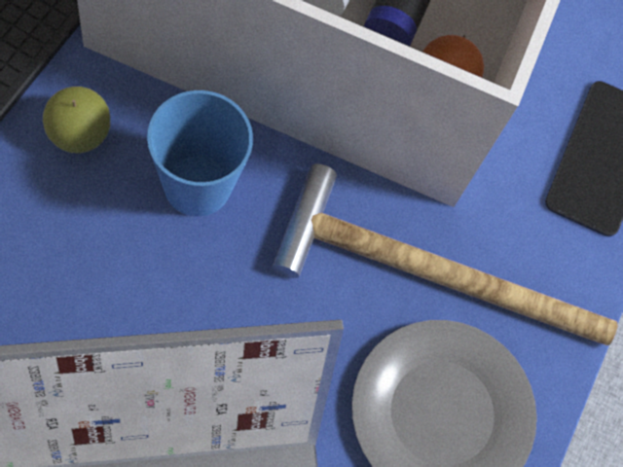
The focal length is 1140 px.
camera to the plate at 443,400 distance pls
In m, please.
1.042

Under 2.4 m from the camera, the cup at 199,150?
Yes.

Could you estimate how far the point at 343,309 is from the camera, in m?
1.066

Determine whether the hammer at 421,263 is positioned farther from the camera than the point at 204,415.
Yes.

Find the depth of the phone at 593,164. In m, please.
1.142

